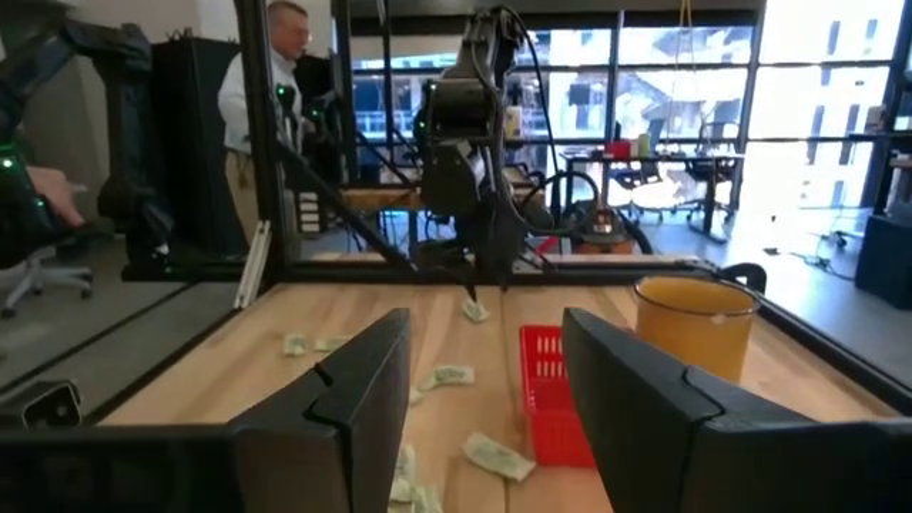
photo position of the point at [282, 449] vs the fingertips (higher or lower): Lower
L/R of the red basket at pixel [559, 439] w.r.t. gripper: Right
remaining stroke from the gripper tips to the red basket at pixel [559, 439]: 17.6 centimeters
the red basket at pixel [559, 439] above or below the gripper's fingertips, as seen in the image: Below
